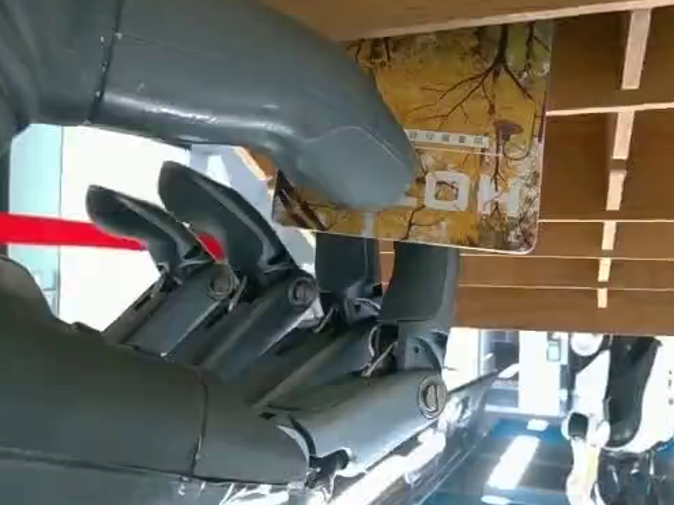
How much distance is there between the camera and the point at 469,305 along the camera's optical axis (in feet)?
0.819

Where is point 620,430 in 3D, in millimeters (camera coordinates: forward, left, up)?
(1800, -910, -574)

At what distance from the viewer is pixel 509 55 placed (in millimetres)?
122

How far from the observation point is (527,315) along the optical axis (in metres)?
0.241

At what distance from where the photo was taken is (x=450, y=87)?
0.411 ft

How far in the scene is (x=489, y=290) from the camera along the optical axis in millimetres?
246

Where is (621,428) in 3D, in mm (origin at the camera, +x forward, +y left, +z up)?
(1799, -914, -565)

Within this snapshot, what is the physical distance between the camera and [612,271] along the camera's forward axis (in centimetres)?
20.7

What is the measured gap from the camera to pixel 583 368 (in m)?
1.774

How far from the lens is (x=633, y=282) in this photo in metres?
0.203

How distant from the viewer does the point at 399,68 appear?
0.129 meters

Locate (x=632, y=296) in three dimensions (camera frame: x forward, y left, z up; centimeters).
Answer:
(22.2, -11.7, -1.7)
